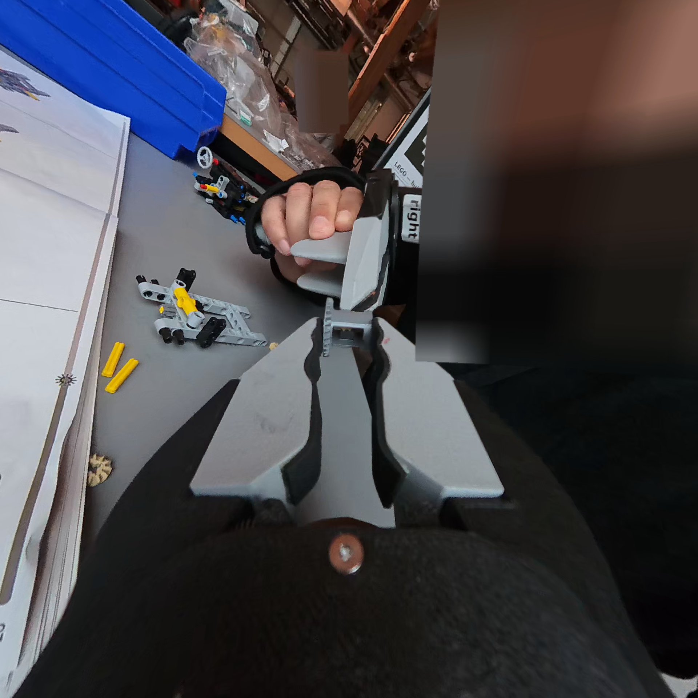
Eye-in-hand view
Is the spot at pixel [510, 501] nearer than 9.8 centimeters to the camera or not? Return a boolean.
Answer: True
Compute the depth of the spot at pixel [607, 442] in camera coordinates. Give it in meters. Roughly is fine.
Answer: 0.20 meters
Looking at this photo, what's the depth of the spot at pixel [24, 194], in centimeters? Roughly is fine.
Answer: 17 centimeters
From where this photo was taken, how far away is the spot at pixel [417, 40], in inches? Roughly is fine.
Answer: 196 inches
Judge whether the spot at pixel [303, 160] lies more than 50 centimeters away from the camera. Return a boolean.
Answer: True
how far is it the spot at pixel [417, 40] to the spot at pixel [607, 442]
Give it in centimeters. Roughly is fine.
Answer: 720 centimeters
